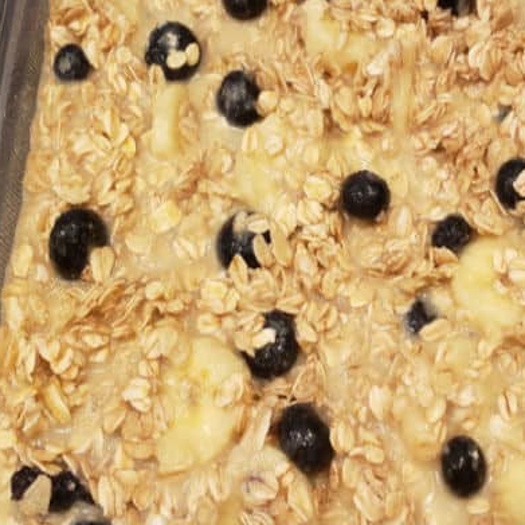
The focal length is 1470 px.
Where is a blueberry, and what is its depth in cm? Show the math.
Position in the image: (305, 438)
Opposite edges: (290, 406), (320, 470)
Apparent size = sqrt((320 - 290)**2 + (470 - 406)**2) = 71 px
True size ~ 1.9 cm
Depth = focal length * true size / apparent size = 1470 * 1.9 / 71 = 39.3 cm
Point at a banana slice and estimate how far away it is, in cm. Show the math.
Position in the image: (199, 407)
Opposite edges: (179, 471), (219, 341)
Apparent size = sqrt((219 - 179)**2 + (471 - 341)**2) = 136 px
True size ~ 3.7 cm
Depth = focal length * true size / apparent size = 1470 * 3.7 / 136 = 40.0 cm
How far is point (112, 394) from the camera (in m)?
0.408
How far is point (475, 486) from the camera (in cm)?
39.3
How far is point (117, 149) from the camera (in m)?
0.439
